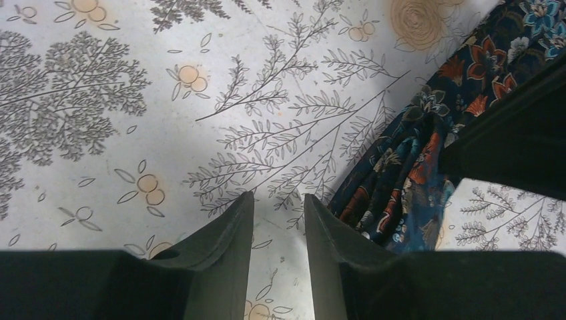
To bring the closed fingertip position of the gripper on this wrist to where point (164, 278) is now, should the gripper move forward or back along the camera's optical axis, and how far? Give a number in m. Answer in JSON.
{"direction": "back", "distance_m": 0.106}

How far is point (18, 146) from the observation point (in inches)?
5.20

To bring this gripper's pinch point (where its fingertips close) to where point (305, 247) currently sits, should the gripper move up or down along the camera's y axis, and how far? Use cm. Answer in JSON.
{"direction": "down", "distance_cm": 2.9}

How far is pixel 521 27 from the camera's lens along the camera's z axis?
0.20 meters

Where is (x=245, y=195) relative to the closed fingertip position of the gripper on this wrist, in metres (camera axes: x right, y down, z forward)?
(-0.017, -0.003, -0.008)

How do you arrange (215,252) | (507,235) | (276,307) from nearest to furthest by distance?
1. (215,252)
2. (276,307)
3. (507,235)

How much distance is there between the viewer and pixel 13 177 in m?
0.13

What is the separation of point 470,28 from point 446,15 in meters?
0.02

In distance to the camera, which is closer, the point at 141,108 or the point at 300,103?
the point at 141,108

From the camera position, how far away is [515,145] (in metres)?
0.12

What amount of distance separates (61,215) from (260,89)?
0.385ft

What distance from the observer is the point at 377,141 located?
0.556 ft

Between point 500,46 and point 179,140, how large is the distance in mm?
213

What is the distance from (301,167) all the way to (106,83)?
0.361ft

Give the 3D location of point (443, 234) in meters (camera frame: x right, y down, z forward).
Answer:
(0.104, 0.046, 0.186)

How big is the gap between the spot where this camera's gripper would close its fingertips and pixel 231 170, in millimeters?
31

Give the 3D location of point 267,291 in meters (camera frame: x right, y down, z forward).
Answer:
(-0.009, 0.070, 0.156)

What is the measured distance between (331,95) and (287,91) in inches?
1.08

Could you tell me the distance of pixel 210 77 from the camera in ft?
0.51

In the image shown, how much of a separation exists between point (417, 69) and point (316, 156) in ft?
0.30

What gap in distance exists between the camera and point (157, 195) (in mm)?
145

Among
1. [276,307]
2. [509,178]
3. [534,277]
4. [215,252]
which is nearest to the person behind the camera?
[534,277]

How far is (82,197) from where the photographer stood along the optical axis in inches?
5.40

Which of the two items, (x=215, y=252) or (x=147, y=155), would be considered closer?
(x=215, y=252)

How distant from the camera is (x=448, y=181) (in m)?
0.15

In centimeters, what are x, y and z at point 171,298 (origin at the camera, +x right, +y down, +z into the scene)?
(-1.9, 2.3, 4.9)

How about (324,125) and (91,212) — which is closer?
(91,212)
